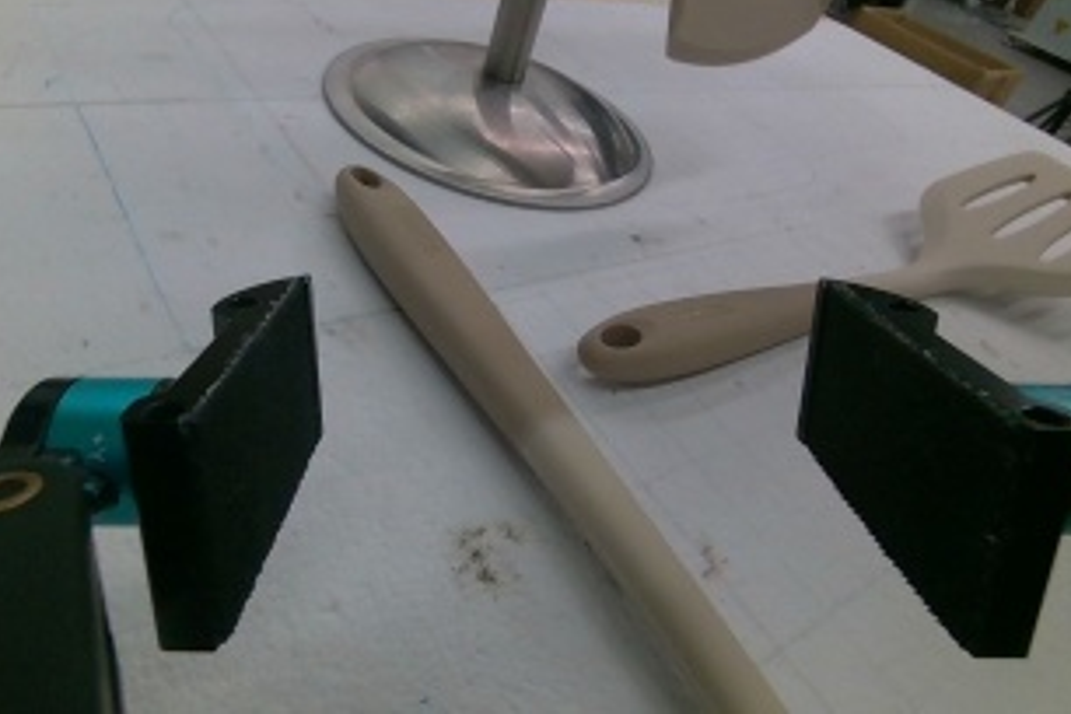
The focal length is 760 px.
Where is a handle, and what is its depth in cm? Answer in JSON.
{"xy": [414, 264], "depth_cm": 21.4}
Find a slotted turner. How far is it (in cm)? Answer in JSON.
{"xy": [1034, 232], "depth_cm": 33.0}
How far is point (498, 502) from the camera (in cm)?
17.8
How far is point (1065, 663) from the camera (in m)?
0.18
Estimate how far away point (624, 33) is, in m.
0.49
